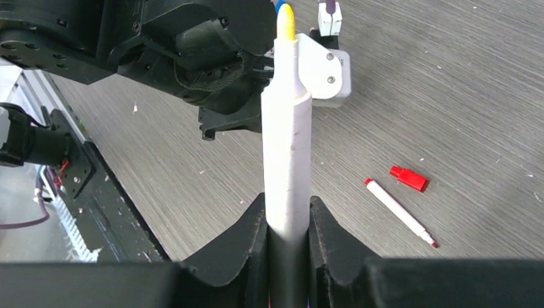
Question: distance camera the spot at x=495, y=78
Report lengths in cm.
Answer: Roughly 31.0 cm.

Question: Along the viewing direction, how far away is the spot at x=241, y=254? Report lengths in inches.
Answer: It's about 3.4 in away.

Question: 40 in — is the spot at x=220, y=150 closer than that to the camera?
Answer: yes

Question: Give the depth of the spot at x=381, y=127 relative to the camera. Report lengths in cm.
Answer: 35.9 cm from the camera.

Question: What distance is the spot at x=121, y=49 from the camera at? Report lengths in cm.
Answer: It's 22.2 cm away.

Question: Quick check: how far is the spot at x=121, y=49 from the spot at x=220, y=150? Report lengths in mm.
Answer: ~258 mm

